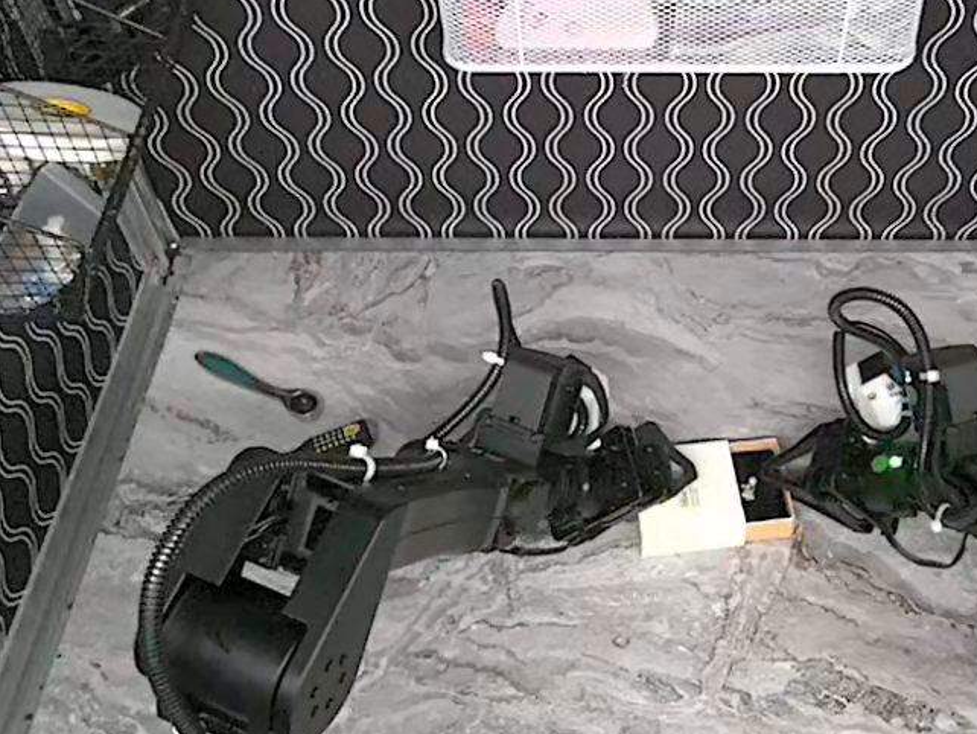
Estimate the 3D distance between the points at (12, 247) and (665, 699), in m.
0.603
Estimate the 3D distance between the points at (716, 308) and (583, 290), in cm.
14.1
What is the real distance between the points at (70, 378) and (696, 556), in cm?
63.0
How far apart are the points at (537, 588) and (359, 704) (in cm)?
17.3
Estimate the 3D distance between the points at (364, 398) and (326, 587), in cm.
57.8
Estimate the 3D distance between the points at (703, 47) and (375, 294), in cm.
46.0
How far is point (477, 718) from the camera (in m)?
0.905
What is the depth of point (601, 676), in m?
0.929
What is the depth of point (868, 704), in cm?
91.5
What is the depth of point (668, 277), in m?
1.206
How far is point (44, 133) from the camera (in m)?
0.816
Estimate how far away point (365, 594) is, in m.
0.559
